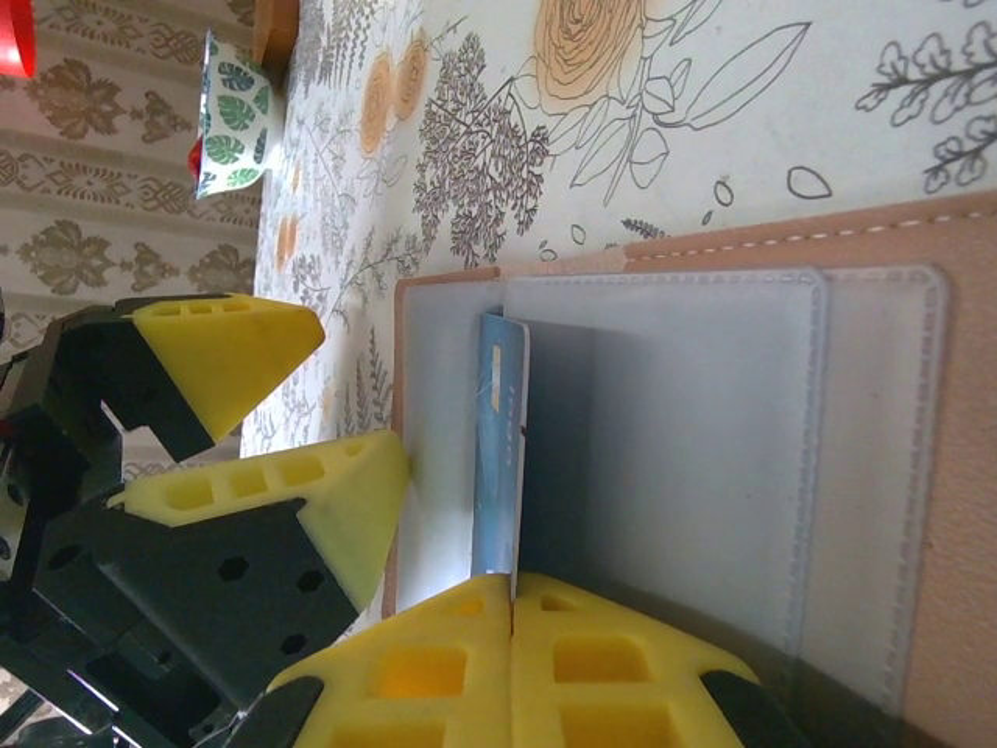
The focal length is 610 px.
[request] width of the leaf-pattern bowl (m)? Just the number.
[reply] 0.059
[request] Looking at this picture, how long is the leaf-pattern bowl (m)? Just the number.
[reply] 0.096
